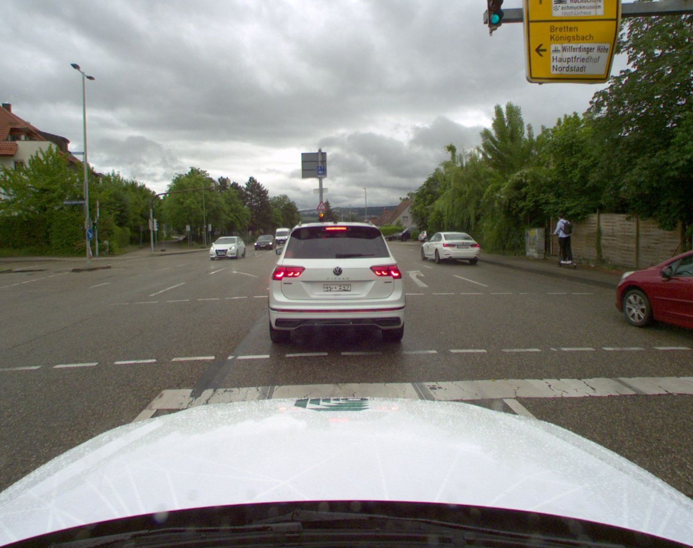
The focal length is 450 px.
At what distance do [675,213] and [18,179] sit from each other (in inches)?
1490

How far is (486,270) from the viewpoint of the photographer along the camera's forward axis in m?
17.3

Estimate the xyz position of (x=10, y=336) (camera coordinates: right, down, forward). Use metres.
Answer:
(-5.56, 1.00, 7.30)

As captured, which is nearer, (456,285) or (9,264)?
(456,285)

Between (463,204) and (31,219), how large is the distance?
1279 inches

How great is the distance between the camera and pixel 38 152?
38712 mm

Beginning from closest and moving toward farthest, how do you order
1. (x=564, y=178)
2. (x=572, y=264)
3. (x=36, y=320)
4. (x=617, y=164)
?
(x=36, y=320), (x=617, y=164), (x=572, y=264), (x=564, y=178)

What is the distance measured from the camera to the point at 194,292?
1192 centimetres

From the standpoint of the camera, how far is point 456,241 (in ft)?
63.6

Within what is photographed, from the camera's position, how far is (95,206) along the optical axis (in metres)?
35.6

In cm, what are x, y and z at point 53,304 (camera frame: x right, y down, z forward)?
(-741, 74, 1112)

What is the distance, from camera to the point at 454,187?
3310 centimetres

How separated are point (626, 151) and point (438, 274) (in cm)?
650

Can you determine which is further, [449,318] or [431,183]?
[431,183]

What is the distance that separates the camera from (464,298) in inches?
399

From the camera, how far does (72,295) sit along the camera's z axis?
12.7 metres

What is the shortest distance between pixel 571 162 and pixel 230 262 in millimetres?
17267

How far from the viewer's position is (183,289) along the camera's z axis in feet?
41.0

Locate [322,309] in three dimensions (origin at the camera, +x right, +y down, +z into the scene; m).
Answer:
(-0.31, 0.40, 5.50)

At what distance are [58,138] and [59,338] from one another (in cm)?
4922

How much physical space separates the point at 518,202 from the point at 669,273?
14.3 m

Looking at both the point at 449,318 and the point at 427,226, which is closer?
the point at 449,318

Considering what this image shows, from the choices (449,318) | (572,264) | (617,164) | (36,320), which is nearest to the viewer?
(449,318)
